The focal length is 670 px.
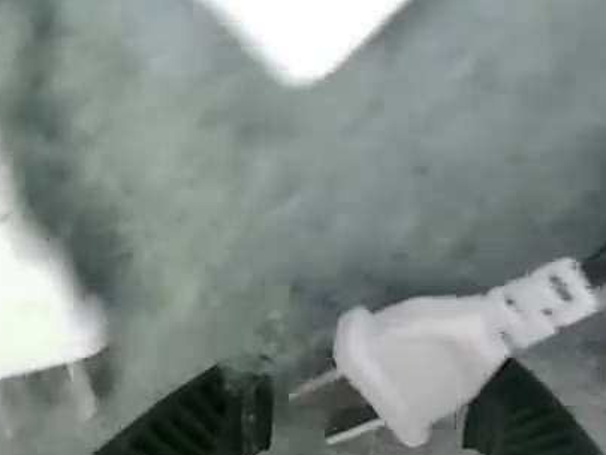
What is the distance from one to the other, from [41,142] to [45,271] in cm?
2.1

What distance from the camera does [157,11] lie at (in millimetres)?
106

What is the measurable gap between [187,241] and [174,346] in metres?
0.02

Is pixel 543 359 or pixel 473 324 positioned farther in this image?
pixel 543 359

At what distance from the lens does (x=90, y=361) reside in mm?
120

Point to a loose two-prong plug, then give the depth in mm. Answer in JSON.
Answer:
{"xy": [425, 352], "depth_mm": 105}

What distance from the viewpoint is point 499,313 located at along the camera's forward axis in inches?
4.08

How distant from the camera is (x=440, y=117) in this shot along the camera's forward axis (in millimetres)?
112

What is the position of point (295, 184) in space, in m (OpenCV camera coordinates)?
(-0.001, -0.007, 0.113)

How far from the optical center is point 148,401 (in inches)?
4.86

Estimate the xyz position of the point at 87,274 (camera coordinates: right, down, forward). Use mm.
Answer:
(-37, 8, 116)

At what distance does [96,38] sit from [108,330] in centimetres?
4.9

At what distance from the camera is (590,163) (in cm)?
11.5

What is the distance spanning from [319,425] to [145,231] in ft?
0.16

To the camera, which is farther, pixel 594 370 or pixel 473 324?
pixel 594 370

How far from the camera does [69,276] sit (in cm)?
10.8

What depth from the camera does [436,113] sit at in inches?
4.39
